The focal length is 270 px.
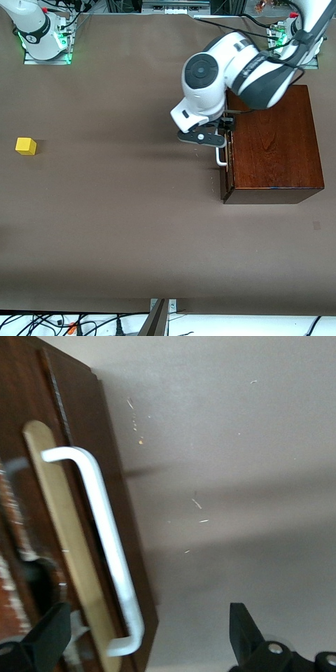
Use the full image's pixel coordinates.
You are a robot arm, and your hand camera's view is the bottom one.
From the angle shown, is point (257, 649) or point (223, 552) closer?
point (257, 649)

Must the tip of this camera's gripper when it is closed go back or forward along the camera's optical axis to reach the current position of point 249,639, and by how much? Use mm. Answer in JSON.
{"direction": "back", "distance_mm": 50}

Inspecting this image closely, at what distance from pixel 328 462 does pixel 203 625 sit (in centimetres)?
26.7

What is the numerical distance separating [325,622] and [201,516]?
0.714 ft

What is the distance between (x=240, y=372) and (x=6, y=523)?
0.27m

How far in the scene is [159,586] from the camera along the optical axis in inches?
14.80

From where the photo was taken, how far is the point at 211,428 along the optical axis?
313mm

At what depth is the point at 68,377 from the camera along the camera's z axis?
24.1 centimetres

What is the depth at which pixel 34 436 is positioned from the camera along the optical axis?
181 mm

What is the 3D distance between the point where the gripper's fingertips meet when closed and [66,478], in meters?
0.11

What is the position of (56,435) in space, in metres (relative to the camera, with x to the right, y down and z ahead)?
(-0.086, -0.053, 0.208)

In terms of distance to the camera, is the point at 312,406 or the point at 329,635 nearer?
the point at 312,406

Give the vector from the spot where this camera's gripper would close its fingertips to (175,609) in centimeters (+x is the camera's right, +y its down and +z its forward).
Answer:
(2.2, 8.6, 21.8)

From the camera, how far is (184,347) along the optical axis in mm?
296

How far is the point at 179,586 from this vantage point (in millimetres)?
372

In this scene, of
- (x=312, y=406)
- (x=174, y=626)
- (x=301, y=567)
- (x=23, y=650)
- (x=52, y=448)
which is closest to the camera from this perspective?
(x=23, y=650)

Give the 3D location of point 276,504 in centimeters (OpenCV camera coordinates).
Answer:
(13.0, 0.0, 32.4)

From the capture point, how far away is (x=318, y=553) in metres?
0.33

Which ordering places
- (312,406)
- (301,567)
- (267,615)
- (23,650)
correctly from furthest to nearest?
(267,615)
(301,567)
(312,406)
(23,650)

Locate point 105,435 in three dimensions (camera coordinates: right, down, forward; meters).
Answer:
(-0.070, -0.077, 0.306)

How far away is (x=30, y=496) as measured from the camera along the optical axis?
169mm

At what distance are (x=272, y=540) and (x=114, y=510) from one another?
19.6cm

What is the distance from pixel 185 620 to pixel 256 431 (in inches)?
10.65

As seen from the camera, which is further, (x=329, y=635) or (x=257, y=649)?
(x=329, y=635)

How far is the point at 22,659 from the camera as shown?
97mm

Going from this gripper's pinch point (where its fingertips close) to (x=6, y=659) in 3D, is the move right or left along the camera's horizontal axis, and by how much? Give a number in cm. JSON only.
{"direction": "left", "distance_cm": 4.9}

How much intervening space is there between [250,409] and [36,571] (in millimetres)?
264
